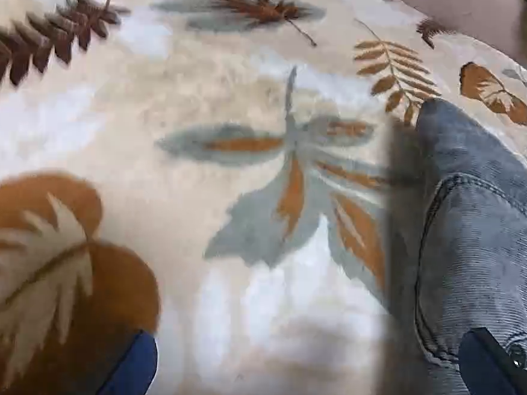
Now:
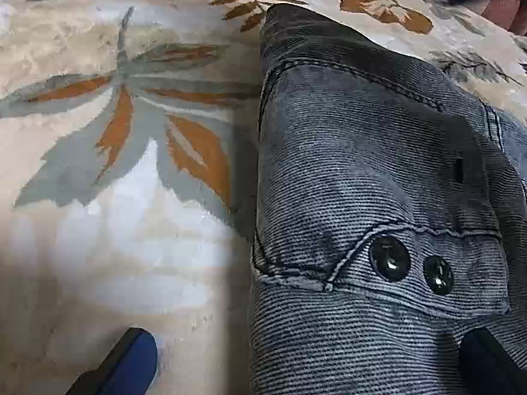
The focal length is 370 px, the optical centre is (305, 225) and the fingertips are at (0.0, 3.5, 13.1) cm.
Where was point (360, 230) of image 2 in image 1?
[504, 339]
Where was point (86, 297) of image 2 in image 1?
[272, 351]
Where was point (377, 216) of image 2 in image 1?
[514, 329]
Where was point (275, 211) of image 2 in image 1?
[448, 311]
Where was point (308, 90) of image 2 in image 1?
[476, 212]
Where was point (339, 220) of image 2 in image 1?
[494, 329]
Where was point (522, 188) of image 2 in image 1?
out of view
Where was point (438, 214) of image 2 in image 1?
out of view
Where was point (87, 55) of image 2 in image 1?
[256, 109]
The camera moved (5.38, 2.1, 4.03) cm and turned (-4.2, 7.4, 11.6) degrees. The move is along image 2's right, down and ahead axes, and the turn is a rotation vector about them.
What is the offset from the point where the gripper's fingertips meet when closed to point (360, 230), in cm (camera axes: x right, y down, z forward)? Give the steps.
In image 1: (504, 339)
Lens distortion: too large to triangulate
Depth ~ 11.3 cm
Right of the camera = (x - centre x) * depth / focal length = (360 - 305) * 11.3 / 370 = 1.7 cm
Down from the camera = (y - centre y) * depth / focal length = (230 - 225) * 11.3 / 370 = 0.2 cm
Offset = (right, down, depth) - fingertips = (1.7, 0.2, 11.3) - (0.0, 3.5, 13.1) = (1.7, -3.3, -1.8) cm
If I closed now, would that point be between the fingertips? no
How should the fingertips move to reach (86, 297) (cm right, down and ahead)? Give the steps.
In image 1: (272, 351)
Lens distortion: too large to triangulate
Depth ~ 11.2 cm
Right of the camera ~ -7.7 cm
Down from the camera ~ 2.5 cm
Offset = (right, down, depth) - fingertips = (-7.7, 2.5, 11.2) - (0.0, 3.5, 13.1) = (-7.7, -1.0, -1.9) cm
If I closed now, would that point be between the fingertips? no
